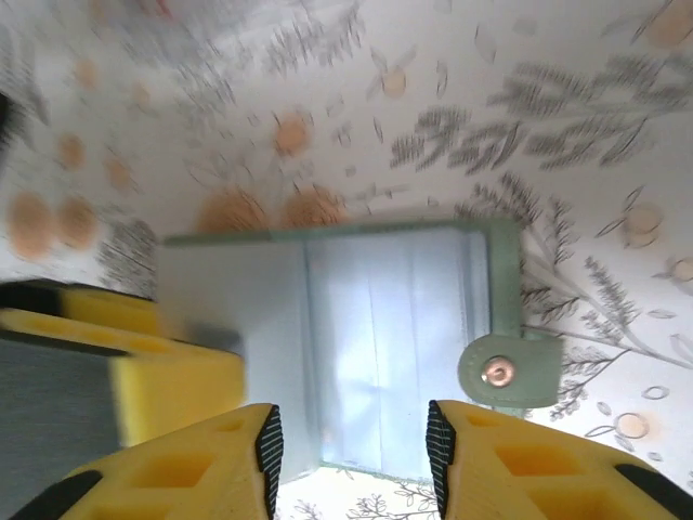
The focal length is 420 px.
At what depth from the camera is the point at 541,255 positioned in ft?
0.49

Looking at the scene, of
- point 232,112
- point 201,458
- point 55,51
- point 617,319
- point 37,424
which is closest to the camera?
point 201,458

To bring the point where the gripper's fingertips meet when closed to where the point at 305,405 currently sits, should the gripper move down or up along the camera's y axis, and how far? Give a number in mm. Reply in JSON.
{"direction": "down", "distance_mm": 23}

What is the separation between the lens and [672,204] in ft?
0.44

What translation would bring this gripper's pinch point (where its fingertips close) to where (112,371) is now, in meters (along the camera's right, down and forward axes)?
(-0.055, -0.010, 0.002)

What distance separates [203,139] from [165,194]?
1.37 inches

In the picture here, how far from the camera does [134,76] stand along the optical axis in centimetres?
21.1

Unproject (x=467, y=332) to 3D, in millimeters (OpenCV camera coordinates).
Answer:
(43, 26, 154)

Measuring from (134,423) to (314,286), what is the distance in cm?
9.0

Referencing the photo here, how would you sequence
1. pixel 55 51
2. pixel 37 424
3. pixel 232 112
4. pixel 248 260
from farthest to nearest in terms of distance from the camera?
pixel 55 51
pixel 232 112
pixel 248 260
pixel 37 424

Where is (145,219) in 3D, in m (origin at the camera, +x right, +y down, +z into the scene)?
(-0.104, -0.021, 0.215)

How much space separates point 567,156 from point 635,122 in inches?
0.85

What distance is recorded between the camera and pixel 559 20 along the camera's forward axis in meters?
0.14

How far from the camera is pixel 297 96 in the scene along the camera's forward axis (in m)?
0.18

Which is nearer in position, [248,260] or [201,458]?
[201,458]

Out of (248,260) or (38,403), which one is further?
(248,260)

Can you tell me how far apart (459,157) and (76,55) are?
8.39 inches

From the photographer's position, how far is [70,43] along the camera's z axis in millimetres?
226

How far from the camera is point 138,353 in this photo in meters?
0.10

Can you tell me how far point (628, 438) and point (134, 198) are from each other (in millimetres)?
237

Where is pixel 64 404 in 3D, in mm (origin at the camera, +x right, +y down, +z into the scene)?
(-63, 32, 93)

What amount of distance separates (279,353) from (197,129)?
114mm

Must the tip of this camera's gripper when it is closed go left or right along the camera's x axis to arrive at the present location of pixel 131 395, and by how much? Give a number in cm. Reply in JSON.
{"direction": "left", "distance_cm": 5.2}

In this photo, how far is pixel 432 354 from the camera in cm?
15.9

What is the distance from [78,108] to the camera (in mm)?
228

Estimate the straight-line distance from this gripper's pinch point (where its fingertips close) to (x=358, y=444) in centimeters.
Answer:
9.1

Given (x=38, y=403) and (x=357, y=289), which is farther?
(x=357, y=289)
